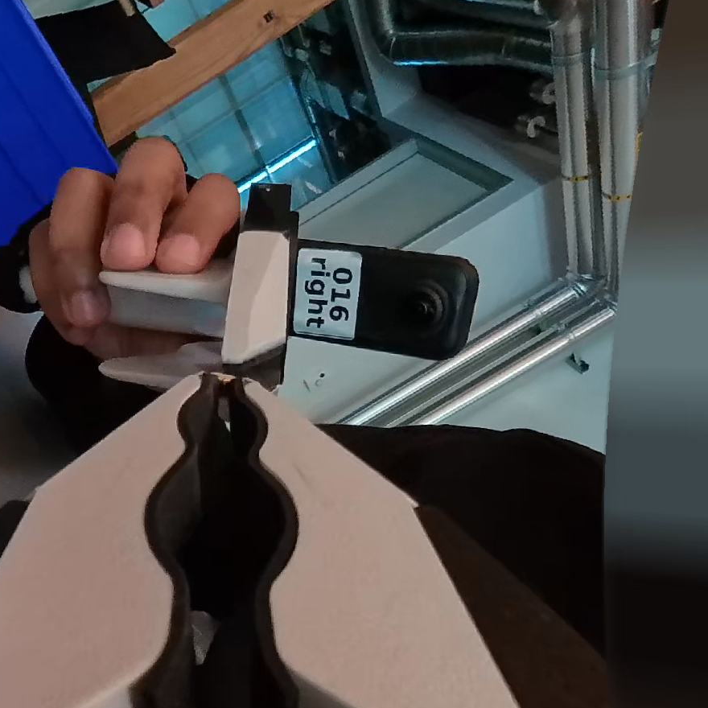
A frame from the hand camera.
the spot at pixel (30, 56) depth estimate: 345mm.
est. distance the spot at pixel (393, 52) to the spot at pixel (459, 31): 512mm.
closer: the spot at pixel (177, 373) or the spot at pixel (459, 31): The spot at pixel (177, 373).
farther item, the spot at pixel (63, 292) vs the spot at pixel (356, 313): The spot at pixel (356, 313).
